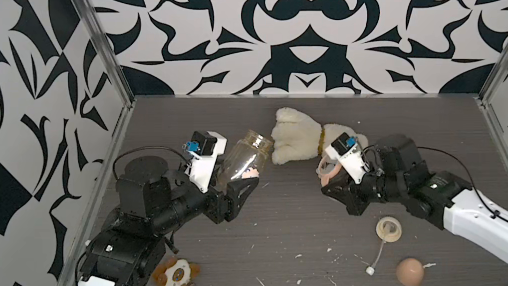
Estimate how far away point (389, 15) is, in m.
1.059
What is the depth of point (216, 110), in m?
1.222
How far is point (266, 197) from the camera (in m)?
1.008
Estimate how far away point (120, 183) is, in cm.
49.2
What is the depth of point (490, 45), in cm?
113.9
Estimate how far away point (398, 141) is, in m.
0.627
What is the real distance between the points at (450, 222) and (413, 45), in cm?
71.2
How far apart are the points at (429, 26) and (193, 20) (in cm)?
66.9
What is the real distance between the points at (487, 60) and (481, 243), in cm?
80.4
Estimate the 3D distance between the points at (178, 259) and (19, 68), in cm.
52.9
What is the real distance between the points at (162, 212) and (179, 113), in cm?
74.5
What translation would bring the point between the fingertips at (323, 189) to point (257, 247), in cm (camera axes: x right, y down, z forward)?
-14.9, 15.8, 12.4
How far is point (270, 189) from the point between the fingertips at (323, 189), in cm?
26.2
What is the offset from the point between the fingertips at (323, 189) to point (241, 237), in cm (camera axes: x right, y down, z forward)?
-19.0, 14.1, 14.9
